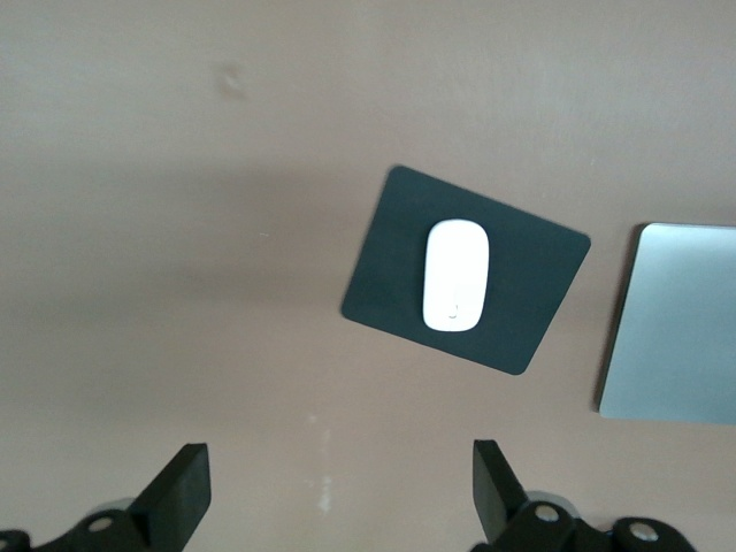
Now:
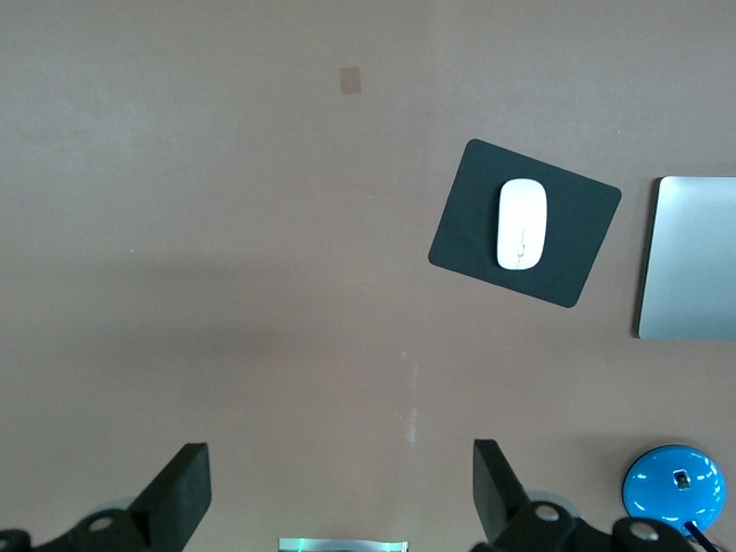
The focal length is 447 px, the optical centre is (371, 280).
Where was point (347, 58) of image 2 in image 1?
[228, 51]
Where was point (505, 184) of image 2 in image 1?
[436, 226]
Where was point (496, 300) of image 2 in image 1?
[424, 363]
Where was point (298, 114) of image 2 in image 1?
[168, 125]
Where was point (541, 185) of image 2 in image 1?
[482, 229]
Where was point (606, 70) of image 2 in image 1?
[580, 78]
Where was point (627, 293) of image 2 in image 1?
[589, 362]
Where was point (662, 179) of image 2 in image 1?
[646, 227]
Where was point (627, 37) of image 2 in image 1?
[612, 32]
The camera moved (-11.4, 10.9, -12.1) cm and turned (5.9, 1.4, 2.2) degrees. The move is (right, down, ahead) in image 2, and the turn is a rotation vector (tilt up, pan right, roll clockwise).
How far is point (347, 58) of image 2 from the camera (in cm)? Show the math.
Same point in image 1: (228, 51)
Lens distortion: small
Without the rotation = (228, 51) rotated by (-5.9, -1.4, -2.2) degrees = (215, 110)
Parallax in x = 215 - 347 = -132 px
Pixels from centre = 215 - 371 = -156 px
Depth = (focal length × move right - pixels from centre × move ahead) / parallax = (447 × (-11.4) - (-156) × (-12.1)) / (-132) = (-5095.8 - 1887.6) / (-132) = -6983.4 / (-132) = 52.9 cm
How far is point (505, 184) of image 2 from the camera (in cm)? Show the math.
Same point in image 1: (436, 226)
Lens distortion: small
Without the rotation = (436, 226) rotated by (-5.9, -1.4, -2.2) degrees = (423, 270)
Parallax in y = 270 - 184 = 86 px
Pixels from centre = 270 - 280 = -10 px
Depth = (focal length × move down - pixels from centre × move ahead) / parallax = (447 × 10.9 - (-10) × (-12.1)) / 86 = (4872.3 - 121) / 86 = 4751.3 / 86 = 55.2 cm
